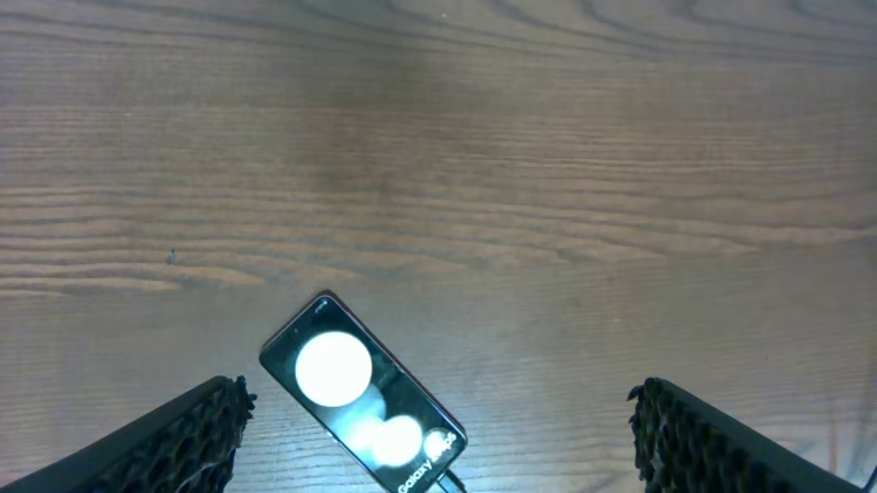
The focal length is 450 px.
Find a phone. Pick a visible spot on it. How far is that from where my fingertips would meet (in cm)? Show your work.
Where the fingertips would meet: pixel (437, 404), depth ≈ 9.5 cm
Phone: pixel (324, 356), depth ≈ 33.4 cm
Forward = object depth - fingertip depth = 33.4 - 9.5 = 23.9 cm
Right of the fingertips ≈ -8.8 cm
Down from the fingertips ≈ 4.9 cm
Distance = √(forward² + right² + down²) = √(23.9² + (-8.8)² + 4.9²) = 25.9 cm
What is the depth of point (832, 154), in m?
0.451
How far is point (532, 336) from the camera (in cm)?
37.3
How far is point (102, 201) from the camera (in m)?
0.327
